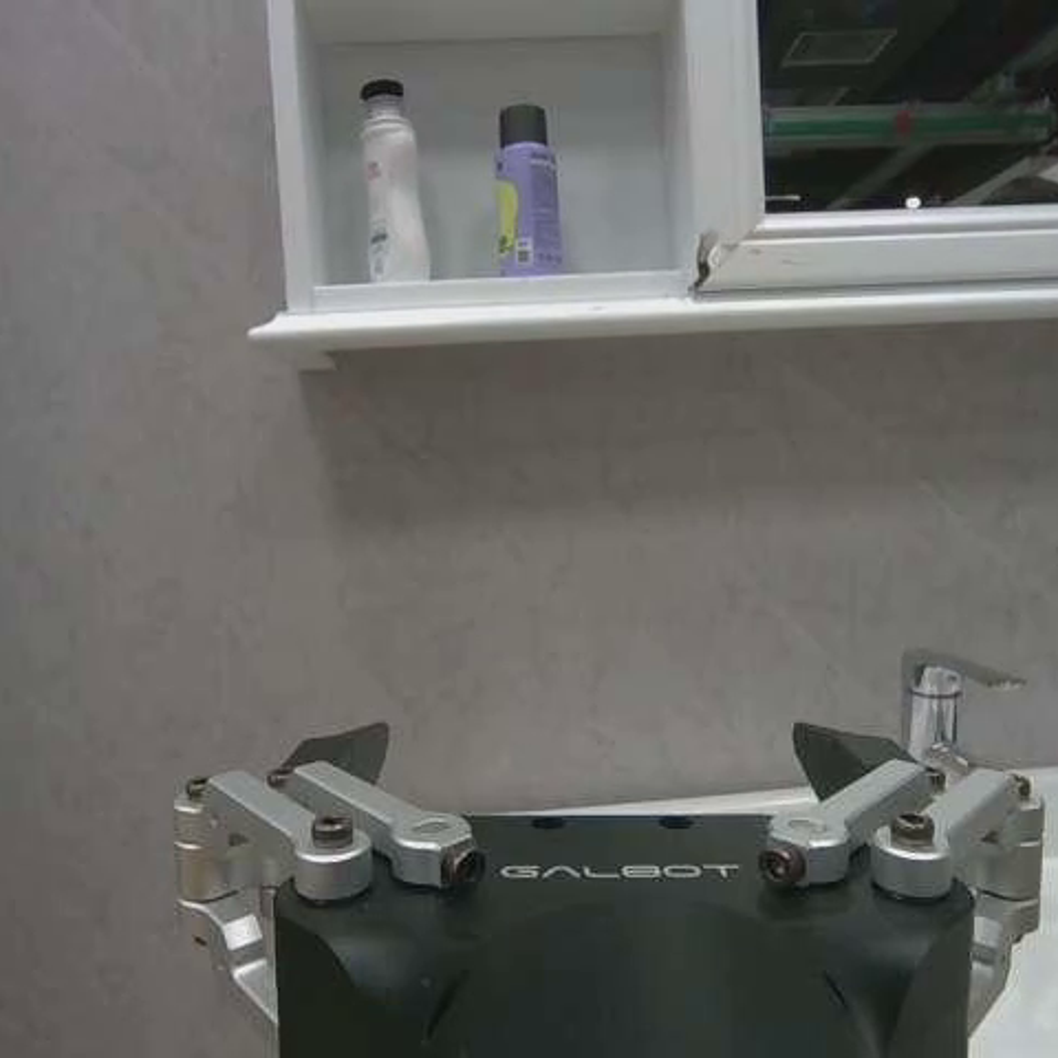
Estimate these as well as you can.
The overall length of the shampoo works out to 12.0 cm.
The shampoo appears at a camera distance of 59.7 cm.
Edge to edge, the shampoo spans 4.2 cm.
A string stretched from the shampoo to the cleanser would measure 9.8 cm.
